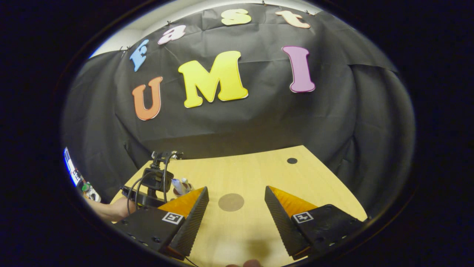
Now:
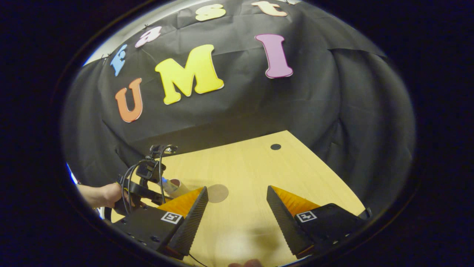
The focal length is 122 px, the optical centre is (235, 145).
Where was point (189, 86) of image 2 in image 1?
[212, 91]
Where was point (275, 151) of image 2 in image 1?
[292, 165]
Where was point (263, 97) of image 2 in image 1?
[284, 110]
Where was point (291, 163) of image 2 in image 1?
[307, 178]
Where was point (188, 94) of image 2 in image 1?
[210, 100]
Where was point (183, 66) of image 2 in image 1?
[208, 71]
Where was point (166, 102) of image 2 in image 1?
[186, 105]
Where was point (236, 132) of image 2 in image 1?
[255, 143]
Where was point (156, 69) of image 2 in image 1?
[179, 69]
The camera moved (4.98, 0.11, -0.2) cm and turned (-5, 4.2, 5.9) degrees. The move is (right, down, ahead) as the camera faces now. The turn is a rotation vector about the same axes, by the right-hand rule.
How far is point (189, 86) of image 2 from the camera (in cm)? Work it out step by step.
In image 1: (212, 91)
Lens distortion: too large to triangulate
Depth by eye ≈ 54.2 cm
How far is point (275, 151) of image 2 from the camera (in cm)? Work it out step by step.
In image 1: (292, 165)
Lens distortion: too large to triangulate
Depth by eye ≈ 57.0 cm
